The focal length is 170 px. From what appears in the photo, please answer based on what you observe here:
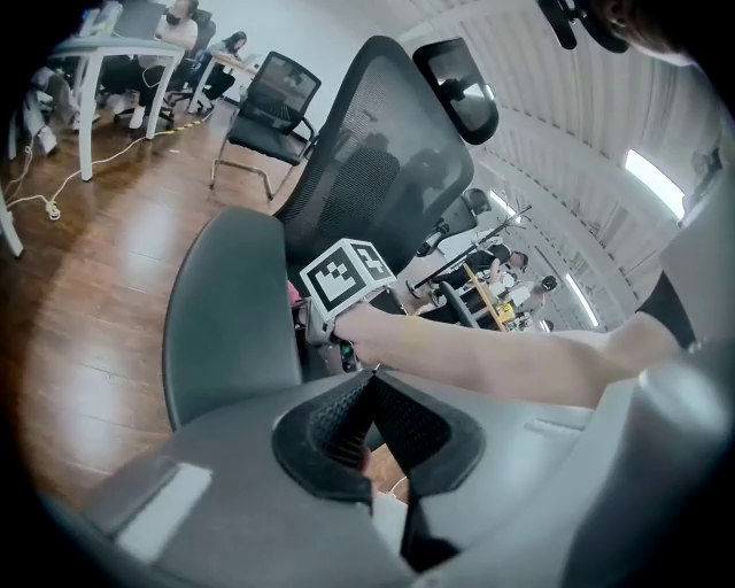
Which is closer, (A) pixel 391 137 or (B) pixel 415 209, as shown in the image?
(A) pixel 391 137

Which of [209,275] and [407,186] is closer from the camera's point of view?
[209,275]

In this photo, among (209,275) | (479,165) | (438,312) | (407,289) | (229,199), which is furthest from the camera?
(479,165)

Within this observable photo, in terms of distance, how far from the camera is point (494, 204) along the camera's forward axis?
3.460 metres

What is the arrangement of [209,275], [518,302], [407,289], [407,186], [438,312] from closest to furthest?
[209,275], [407,186], [438,312], [518,302], [407,289]

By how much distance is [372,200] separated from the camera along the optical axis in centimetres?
37.5

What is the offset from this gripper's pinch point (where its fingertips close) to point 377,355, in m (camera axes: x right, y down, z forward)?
(-0.001, 0.018, 0.077)

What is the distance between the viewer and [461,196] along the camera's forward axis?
1.210 metres

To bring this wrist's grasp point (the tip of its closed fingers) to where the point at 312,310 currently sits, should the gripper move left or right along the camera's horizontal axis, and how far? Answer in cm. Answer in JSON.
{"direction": "left", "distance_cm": 7.4}

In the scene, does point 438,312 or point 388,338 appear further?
point 438,312

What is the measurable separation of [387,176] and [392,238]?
17.2cm

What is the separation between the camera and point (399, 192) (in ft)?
1.284

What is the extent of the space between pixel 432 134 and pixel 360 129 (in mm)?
193

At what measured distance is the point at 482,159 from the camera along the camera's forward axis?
319.6cm

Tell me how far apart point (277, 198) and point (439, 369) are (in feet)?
5.060

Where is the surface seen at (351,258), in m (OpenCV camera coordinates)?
(-0.019, -0.032, 0.172)

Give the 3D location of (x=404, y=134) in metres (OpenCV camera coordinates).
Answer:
(0.073, -0.340, 0.299)

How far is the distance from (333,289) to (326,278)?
1.4 cm

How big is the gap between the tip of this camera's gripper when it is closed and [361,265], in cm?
10.1

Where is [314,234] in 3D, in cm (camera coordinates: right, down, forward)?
(-12.8, -12.7, 37.1)

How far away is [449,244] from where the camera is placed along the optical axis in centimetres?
349.0

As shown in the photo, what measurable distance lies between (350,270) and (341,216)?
249 mm

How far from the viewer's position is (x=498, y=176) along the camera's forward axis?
310.1 cm

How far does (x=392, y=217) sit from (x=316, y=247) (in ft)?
0.686

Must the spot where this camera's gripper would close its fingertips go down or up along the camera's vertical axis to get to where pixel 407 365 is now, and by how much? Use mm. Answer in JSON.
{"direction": "down", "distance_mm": 26}

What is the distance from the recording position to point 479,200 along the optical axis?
3.891 feet

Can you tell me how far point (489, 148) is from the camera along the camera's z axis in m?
2.932
